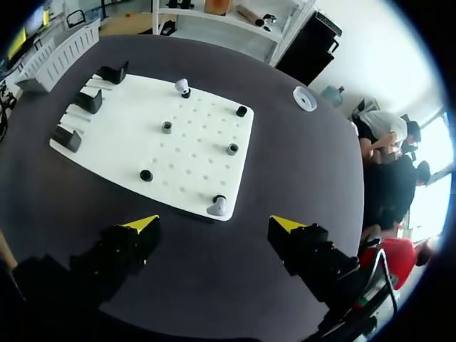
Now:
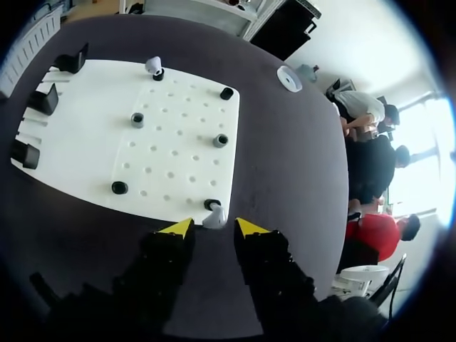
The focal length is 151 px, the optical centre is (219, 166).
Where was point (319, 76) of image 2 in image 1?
[344, 97]
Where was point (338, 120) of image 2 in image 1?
[355, 137]
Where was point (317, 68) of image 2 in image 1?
[342, 89]
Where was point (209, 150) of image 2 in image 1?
[222, 156]
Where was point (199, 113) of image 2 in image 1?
[217, 126]
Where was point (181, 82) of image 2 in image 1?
[204, 100]
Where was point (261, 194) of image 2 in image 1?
[266, 200]
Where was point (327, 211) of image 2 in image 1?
[337, 227]
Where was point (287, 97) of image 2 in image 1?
[302, 116]
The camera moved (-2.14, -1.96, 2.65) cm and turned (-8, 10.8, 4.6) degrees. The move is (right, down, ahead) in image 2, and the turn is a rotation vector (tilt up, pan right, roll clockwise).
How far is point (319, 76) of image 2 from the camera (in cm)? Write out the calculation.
Match in image 1: (344, 97)
Lens distortion: too large to triangulate
Estimated depth ~ 145.5 cm
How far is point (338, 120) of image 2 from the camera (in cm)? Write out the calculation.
Match in image 1: (355, 137)
Lens distortion: too large to triangulate
Estimated depth ~ 34.2 cm
